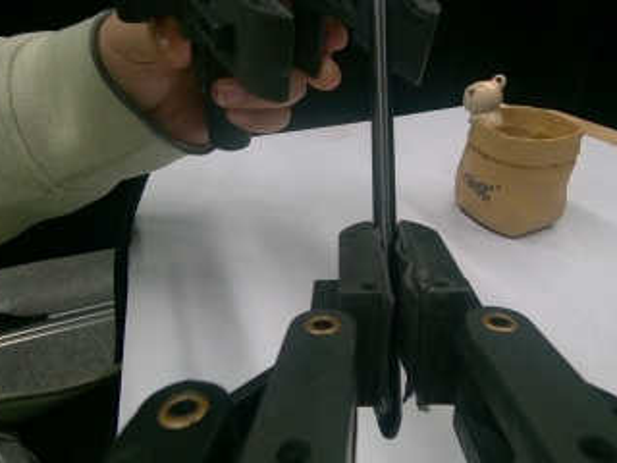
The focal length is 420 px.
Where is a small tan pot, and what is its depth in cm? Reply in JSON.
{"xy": [517, 163], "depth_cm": 28.3}
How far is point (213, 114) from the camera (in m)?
0.23
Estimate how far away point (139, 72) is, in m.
0.22
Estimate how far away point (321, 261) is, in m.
0.29
